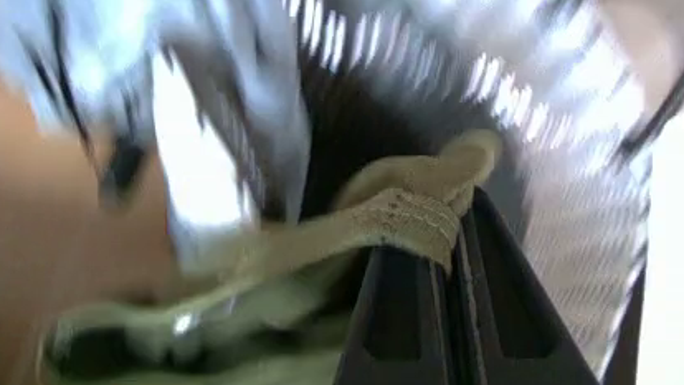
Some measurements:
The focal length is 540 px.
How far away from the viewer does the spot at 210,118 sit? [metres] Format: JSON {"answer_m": 0.301}
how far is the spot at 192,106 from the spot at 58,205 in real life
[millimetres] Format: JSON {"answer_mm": 497}
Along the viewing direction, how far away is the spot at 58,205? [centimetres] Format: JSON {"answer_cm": 70.9}
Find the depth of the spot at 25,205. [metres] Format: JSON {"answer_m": 0.701}
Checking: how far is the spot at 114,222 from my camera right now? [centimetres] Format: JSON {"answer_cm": 72.1}
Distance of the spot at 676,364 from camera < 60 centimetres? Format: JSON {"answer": false}
